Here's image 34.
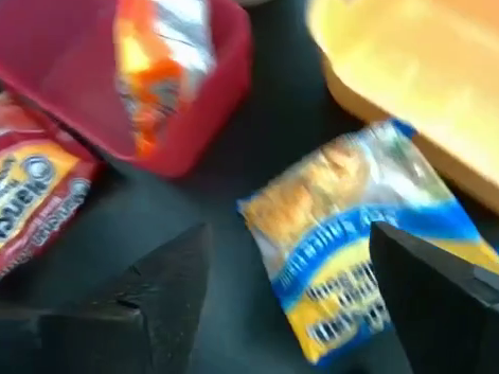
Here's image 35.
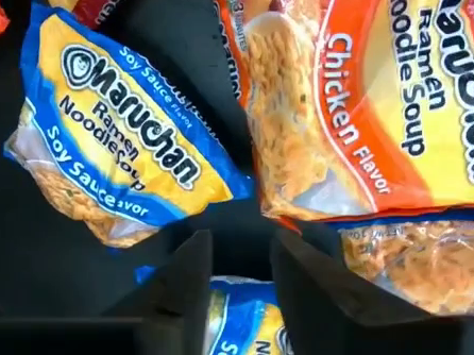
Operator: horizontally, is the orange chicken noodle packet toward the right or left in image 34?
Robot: Left
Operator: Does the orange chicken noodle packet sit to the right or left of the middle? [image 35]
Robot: Right
